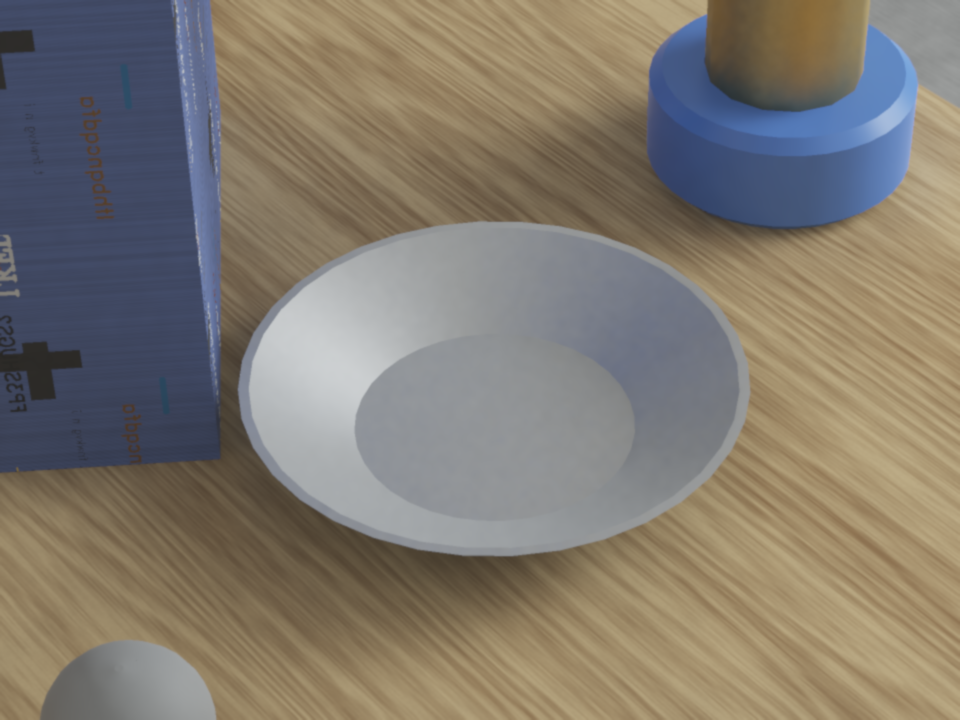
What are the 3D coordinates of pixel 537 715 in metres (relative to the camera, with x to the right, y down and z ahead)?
(0.015, 0.090, 0.657)

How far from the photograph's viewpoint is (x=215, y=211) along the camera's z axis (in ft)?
2.58

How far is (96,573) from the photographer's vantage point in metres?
0.70

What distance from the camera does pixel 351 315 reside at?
758 millimetres

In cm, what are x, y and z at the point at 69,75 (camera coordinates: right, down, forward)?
(-10.2, -7.1, 64.4)

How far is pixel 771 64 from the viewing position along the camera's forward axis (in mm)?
787

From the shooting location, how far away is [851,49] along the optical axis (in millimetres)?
793

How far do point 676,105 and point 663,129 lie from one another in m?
0.01

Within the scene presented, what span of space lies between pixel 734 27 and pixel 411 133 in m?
0.12

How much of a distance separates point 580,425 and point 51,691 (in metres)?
0.18

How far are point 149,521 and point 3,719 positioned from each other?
78 mm

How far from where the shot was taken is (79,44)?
0.64 m

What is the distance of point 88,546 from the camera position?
0.71 metres

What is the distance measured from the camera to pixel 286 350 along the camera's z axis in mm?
741

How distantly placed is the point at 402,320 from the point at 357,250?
0.03m

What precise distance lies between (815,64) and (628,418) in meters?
0.13

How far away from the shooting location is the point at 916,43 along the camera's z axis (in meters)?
2.50

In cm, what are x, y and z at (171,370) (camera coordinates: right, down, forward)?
(-8.5, 0.3, 70.8)
